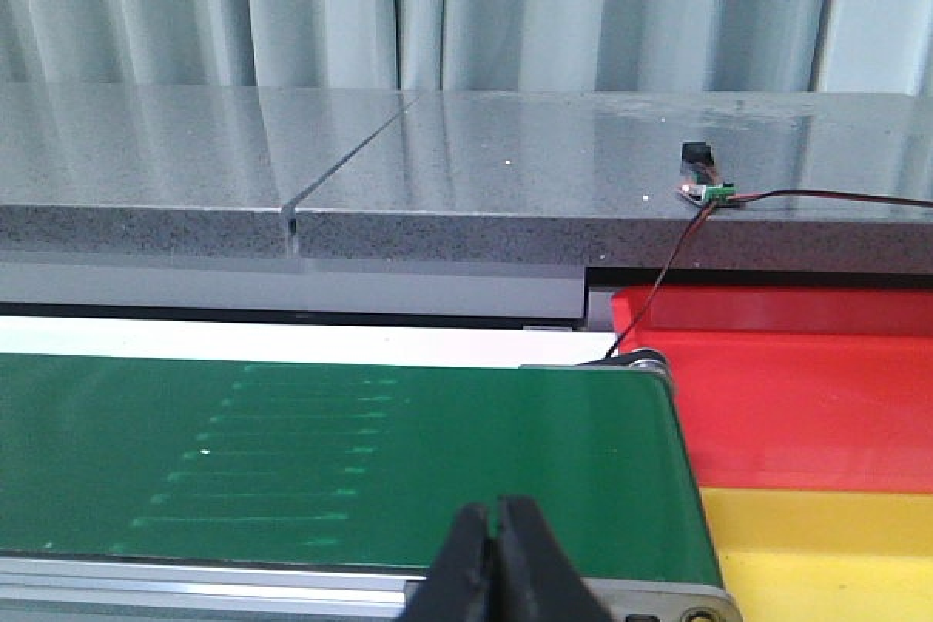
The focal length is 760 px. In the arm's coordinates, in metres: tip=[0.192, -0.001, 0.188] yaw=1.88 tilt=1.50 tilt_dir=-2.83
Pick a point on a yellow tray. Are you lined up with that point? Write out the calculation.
Yellow tray: at (858, 590)
Where the gripper would land if it went straight down: below the image
Error right in the image ~ 0.157 m
Error up in the image ~ 0.179 m
Image right, in the arm's axes = (cos(yaw), sin(yaw)) = (cos(1.88), sin(1.88)) = (-0.304, 0.953)
Image up, in the arm's axes = (-sin(yaw), cos(yaw)) = (-0.953, -0.304)
Move = error right * image right + error up * image up = 0.157 * (-0.304, 0.953) + 0.179 * (-0.953, -0.304) = (-0.218, 0.095) m
Goal = tip + move = (0.192, -0.001) + (-0.218, 0.095) = (-0.026, 0.094) m
Distance to move = sqrt((-0.218)**2 + 0.095**2) = 0.238 m
Lined up (within 0.02 m)? 0.238 >= 0.02, so no
